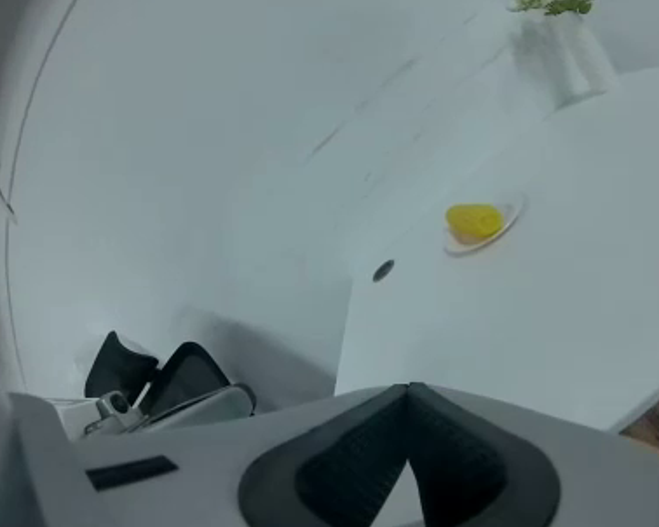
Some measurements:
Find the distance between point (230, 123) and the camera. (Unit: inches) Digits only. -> 26.1
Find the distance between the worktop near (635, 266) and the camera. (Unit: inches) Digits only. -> 5.2
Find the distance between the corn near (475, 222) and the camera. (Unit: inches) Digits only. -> 14.6
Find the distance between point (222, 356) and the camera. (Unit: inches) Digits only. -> 40.2
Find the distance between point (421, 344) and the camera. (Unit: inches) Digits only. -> 13.1
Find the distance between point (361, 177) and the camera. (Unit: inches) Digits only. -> 26.1
